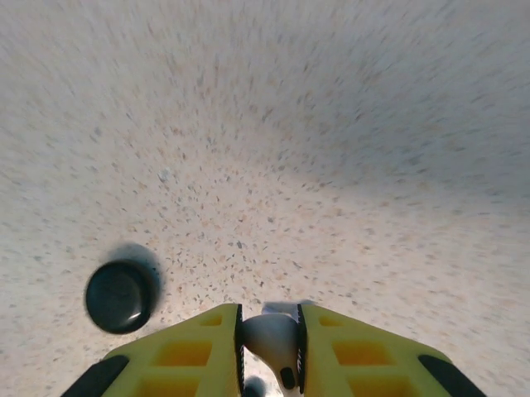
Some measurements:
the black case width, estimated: 4.6 cm
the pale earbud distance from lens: 8.4 cm
